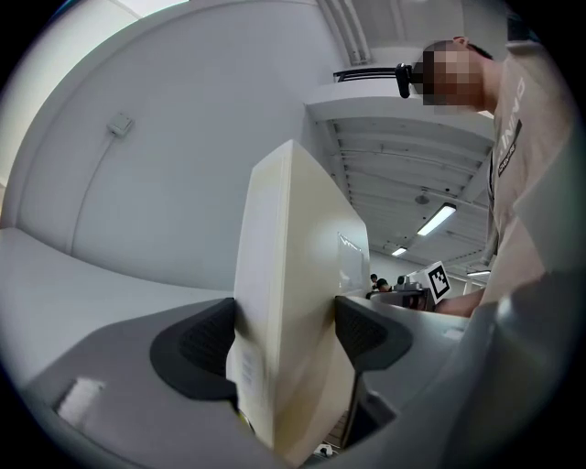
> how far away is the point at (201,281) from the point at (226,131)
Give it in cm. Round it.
80 cm.
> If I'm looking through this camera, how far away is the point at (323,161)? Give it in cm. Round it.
161 cm.
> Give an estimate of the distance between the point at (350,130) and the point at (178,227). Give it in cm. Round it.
186 cm.
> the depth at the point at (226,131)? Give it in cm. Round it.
57 cm.
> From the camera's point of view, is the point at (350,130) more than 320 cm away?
No.
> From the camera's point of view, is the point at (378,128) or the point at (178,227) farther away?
The point at (378,128).
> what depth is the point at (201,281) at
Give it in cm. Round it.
64 cm.
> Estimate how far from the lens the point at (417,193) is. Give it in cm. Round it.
169 cm.
